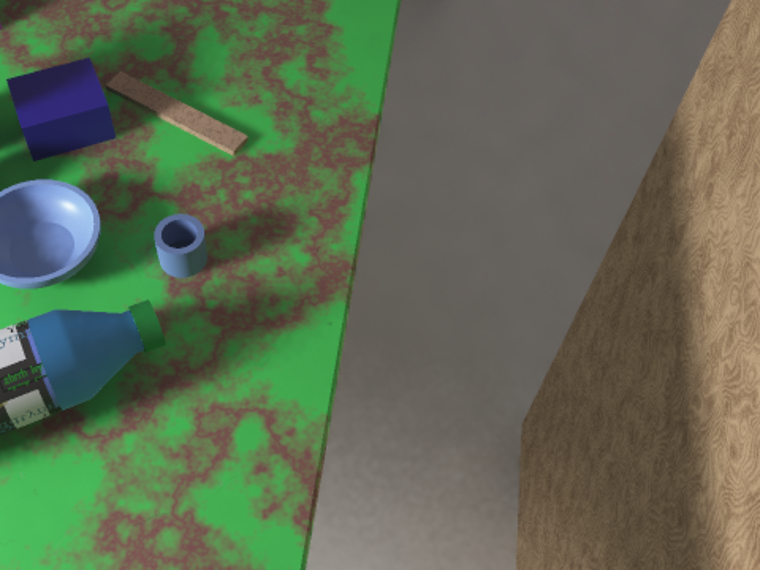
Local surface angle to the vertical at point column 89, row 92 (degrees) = 90
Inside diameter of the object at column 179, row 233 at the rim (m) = 0.023
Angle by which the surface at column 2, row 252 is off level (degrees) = 28
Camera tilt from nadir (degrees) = 34
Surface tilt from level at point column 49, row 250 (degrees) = 0
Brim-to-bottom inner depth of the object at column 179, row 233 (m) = 0.023
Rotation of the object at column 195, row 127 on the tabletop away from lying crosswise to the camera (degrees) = 31
